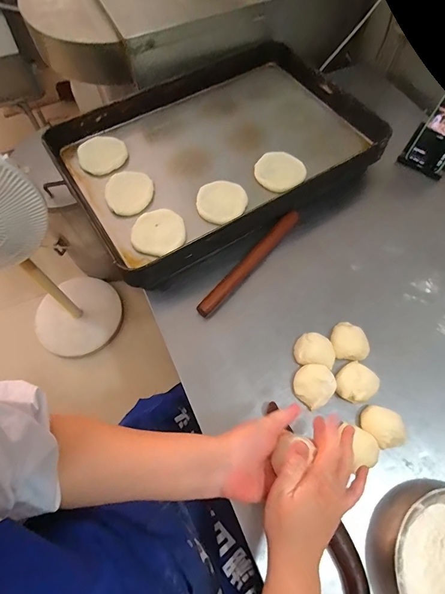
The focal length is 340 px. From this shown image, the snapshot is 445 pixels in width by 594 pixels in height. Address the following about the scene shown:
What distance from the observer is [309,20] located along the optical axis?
32.90 inches

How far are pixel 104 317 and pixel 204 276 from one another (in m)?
0.92

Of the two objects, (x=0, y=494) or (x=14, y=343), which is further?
(x=14, y=343)

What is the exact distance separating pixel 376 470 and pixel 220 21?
92.2cm

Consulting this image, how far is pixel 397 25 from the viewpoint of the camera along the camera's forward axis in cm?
84.4

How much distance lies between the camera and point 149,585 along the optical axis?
0.31 metres

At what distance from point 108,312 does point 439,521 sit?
127.1 cm

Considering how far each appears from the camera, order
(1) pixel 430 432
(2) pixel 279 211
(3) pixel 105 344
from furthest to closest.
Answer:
(3) pixel 105 344
(2) pixel 279 211
(1) pixel 430 432

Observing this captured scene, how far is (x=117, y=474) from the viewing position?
13.05 inches

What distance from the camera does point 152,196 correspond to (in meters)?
0.66

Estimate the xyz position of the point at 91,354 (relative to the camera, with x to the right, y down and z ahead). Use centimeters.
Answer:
(-53.8, 23.8, 139.8)

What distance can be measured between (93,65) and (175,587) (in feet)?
3.13

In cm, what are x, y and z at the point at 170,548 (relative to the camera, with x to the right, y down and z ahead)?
(-5.6, 27.4, 37.0)

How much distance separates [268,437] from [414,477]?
0.27 meters

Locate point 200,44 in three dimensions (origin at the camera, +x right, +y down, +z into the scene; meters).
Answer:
(-0.048, -0.558, 0.753)

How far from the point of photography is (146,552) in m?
0.34

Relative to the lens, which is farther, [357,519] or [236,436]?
[357,519]

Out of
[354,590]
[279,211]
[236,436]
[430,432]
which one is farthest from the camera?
[279,211]

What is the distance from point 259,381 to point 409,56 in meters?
0.91

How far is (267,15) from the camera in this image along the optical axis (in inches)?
31.01

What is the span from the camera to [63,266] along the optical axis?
4.482ft

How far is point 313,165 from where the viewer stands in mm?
697

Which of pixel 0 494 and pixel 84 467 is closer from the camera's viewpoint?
pixel 0 494
